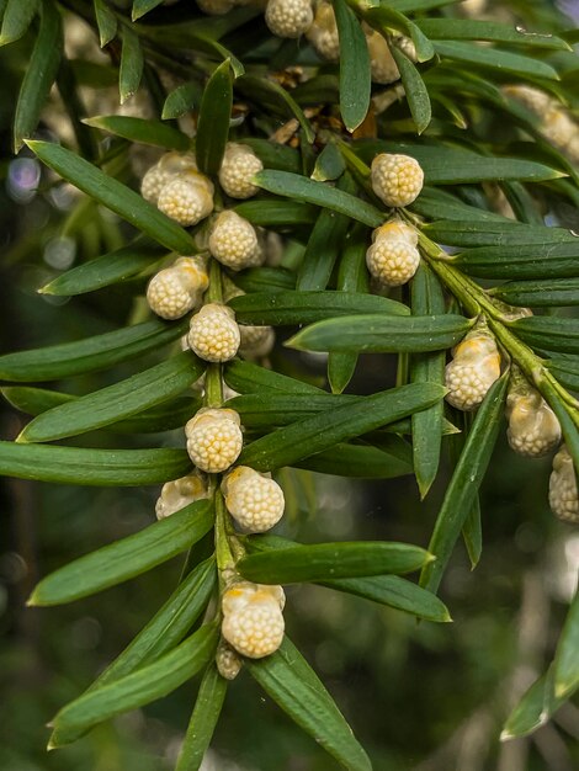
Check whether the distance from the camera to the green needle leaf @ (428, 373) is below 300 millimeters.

yes

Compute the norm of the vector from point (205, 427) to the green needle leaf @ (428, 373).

22 millimeters

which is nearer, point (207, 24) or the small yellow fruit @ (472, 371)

the small yellow fruit @ (472, 371)

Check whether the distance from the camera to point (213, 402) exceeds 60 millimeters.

yes

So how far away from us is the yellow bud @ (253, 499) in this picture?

125 millimeters

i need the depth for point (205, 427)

126 millimeters

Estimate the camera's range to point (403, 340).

124 millimeters

